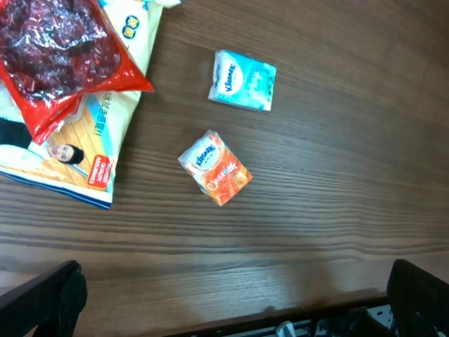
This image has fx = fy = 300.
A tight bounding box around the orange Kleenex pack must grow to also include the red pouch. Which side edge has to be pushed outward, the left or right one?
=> Left.
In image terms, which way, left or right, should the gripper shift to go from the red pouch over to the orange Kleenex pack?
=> Right.
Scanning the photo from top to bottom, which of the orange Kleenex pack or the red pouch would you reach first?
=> The red pouch.
